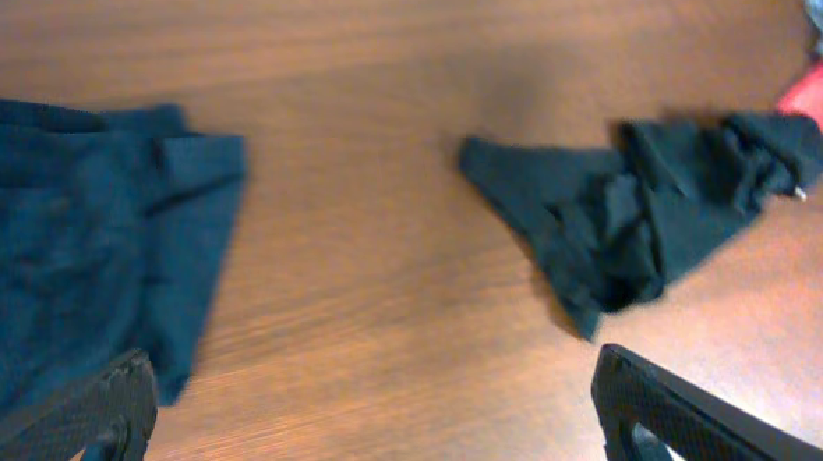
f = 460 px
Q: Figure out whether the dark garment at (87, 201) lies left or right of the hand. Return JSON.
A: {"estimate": "left"}
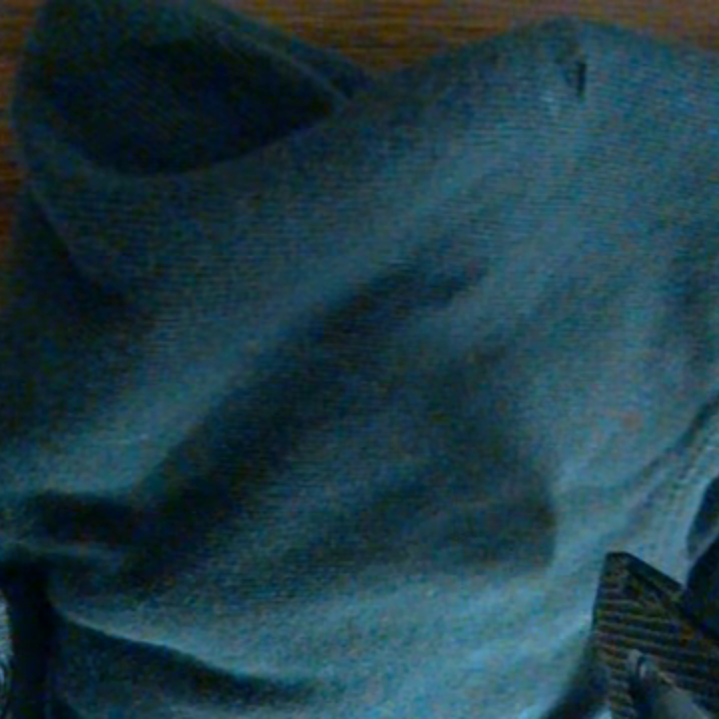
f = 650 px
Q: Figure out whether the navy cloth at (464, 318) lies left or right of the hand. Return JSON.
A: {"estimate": "right"}
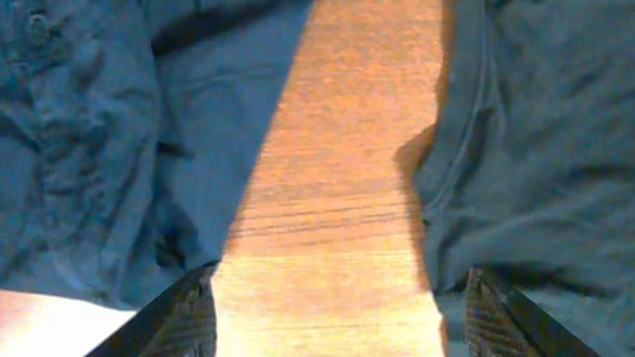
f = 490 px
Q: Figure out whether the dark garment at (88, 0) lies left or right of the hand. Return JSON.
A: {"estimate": "left"}
